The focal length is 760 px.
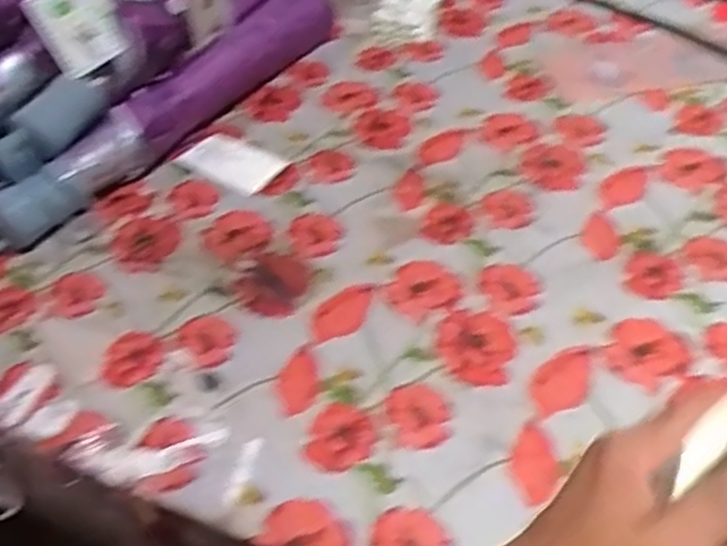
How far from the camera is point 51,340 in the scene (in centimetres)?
43.8

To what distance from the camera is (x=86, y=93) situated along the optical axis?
1.671ft

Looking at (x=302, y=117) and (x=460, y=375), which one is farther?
(x=302, y=117)

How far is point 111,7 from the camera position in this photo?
53.1 cm

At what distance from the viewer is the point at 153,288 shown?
0.47 metres

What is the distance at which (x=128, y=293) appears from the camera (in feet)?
1.52

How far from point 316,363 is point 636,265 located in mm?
205

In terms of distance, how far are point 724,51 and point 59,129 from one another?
517mm

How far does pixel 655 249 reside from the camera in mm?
476

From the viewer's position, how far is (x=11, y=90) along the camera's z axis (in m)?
0.49

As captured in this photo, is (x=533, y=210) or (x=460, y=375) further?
(x=533, y=210)

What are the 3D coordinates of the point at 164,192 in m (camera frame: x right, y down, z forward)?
(-0.136, -0.056, 0.523)

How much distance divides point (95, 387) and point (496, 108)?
0.35 m

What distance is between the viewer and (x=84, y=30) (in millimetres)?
506

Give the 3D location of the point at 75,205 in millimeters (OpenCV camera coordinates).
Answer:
(-189, -44, 499)

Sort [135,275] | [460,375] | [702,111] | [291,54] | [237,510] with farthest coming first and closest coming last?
[291,54]
[702,111]
[135,275]
[460,375]
[237,510]

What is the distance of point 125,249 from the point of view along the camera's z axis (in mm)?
485

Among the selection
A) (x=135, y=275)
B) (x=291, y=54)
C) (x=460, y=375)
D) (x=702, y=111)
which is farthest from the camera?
(x=291, y=54)

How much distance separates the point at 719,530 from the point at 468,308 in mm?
203

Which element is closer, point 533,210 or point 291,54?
point 533,210

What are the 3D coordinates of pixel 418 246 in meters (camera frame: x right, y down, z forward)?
(0.035, -0.017, 0.487)

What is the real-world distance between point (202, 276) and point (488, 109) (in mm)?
257

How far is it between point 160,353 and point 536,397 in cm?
20.9
